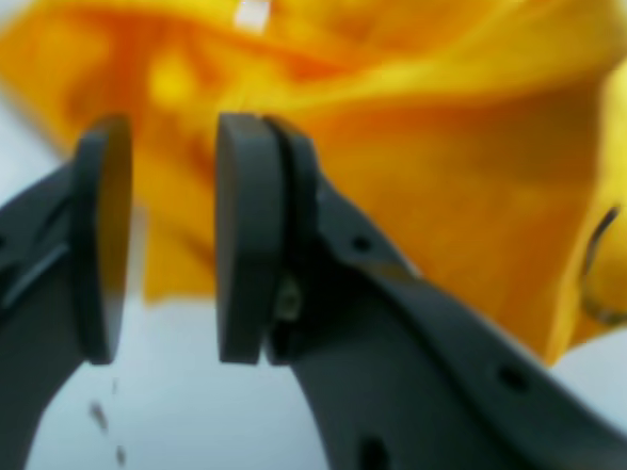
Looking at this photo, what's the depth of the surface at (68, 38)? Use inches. The surface at (68, 38) sits about 7.5 in away.
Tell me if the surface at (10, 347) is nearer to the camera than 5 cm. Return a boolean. false
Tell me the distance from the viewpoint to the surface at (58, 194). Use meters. The camera is 0.089 m from the surface at (58, 194).
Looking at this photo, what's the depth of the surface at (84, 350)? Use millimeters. The surface at (84, 350) sits about 98 mm away.
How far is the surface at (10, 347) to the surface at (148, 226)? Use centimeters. 13.4 cm
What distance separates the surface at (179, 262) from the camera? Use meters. Looks like 0.209 m.
